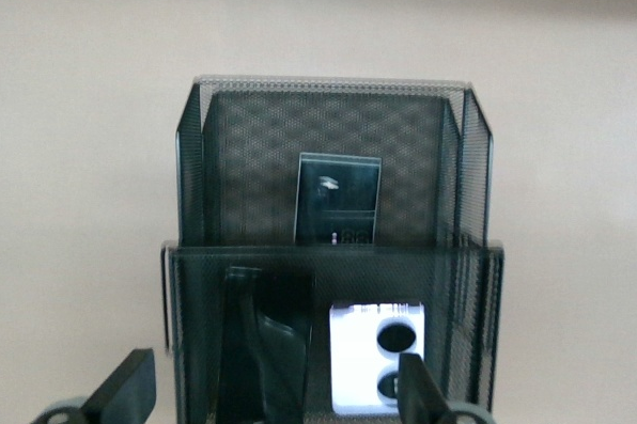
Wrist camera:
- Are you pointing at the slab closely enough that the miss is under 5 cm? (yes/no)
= no
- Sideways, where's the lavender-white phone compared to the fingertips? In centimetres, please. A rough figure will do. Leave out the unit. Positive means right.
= 7
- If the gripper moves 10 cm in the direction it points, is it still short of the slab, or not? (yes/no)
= yes
